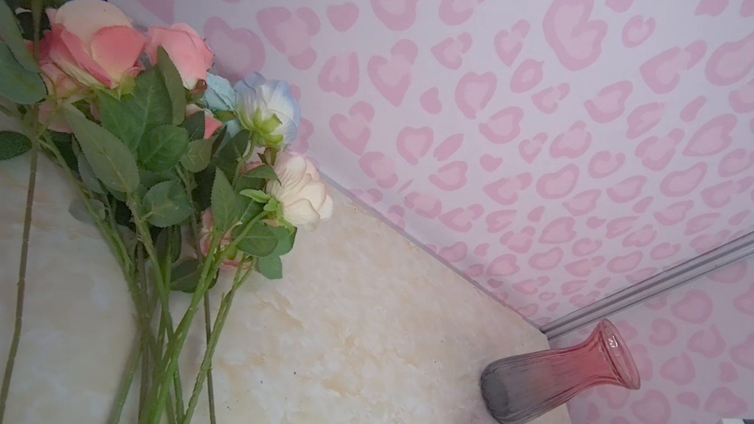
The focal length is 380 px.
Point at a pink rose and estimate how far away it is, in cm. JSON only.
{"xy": [182, 42], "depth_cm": 32.9}
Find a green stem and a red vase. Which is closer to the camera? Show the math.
Green stem: pixel (18, 323), depth ≈ 25.2 cm
Red vase: pixel (535, 381), depth ≈ 57.6 cm
Depths: 25.2 < 57.6
Closer: green stem
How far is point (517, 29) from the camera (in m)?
0.474
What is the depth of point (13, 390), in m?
0.243
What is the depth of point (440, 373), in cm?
57.5
